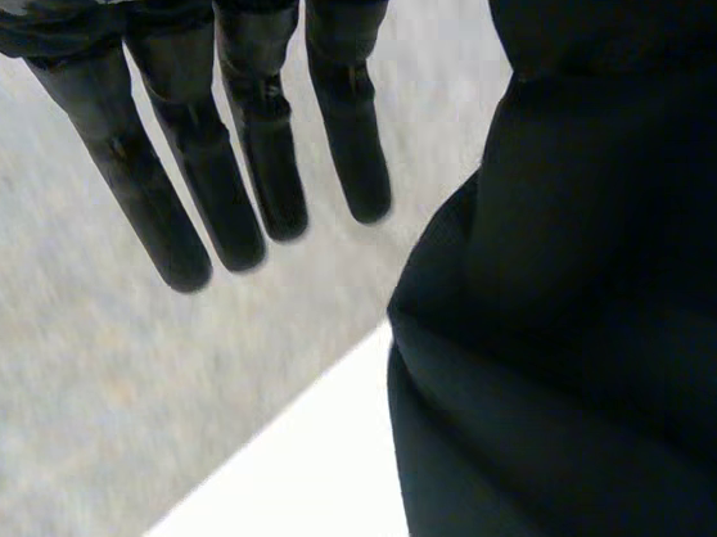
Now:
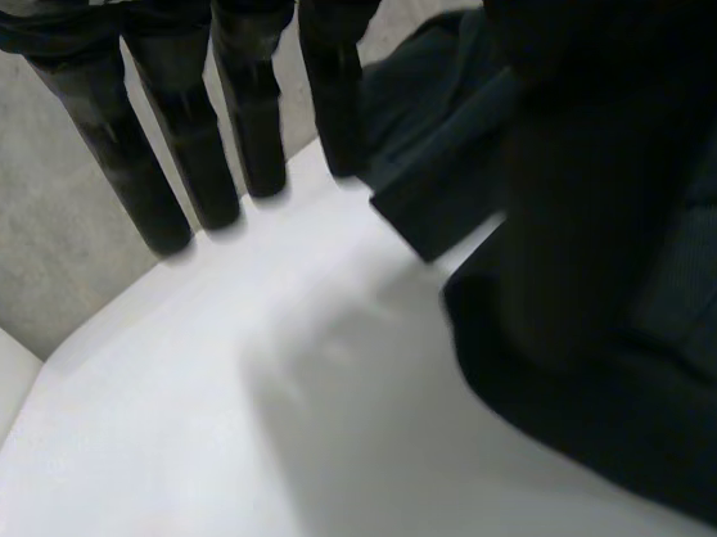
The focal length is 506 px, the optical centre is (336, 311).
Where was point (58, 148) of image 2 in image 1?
[52, 441]
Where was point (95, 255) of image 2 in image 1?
[81, 536]
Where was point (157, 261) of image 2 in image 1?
[143, 534]
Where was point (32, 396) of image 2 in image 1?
out of view
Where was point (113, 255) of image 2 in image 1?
[99, 534]
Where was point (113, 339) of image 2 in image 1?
out of view
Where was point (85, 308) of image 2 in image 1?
out of view
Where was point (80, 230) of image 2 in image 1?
[67, 514]
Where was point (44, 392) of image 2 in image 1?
out of view
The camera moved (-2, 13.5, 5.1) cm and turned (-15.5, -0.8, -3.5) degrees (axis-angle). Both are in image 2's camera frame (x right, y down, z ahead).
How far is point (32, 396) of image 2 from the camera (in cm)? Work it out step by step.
In image 1: out of view, so can't triangulate
Depth by eye ≈ 48.0 cm
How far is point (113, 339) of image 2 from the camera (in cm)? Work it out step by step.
In image 1: out of view, so can't triangulate
Depth by eye ≈ 46.1 cm
